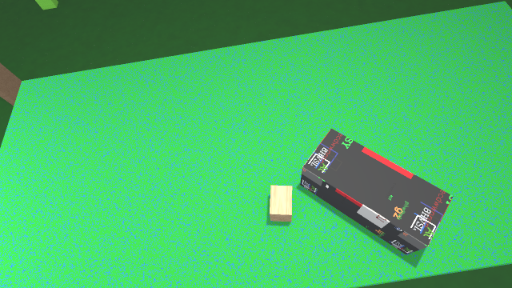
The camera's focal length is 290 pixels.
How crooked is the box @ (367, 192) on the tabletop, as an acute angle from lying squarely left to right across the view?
about 38 degrees
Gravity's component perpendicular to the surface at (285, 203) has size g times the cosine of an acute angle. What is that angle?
about 0 degrees
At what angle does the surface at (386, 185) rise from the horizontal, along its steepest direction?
about 0 degrees
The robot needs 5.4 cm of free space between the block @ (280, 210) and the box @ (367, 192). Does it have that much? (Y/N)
N
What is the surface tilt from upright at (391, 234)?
about 0 degrees
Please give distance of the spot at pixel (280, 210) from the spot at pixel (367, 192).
about 14.5 cm
